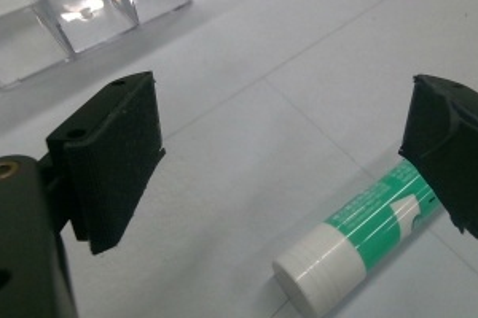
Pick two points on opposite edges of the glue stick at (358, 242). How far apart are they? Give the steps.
True size ~ 2.5 cm
Edges: (336, 214), (377, 265)
Size in pixels = sqrt((377 - 336)**2 + (265 - 214)**2) = 65 px
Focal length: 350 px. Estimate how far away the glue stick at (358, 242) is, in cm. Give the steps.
Distance = focal length * true size / size in pixels = 350 * 2.5 / 65 = 13.5 cm
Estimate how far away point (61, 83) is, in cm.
18.6
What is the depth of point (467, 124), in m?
0.081
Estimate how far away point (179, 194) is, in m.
0.158
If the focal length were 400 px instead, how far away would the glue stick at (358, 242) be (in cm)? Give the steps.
Distance = focal length * true size / size in pixels = 400 * 2.5 / 65 = 15.4 cm
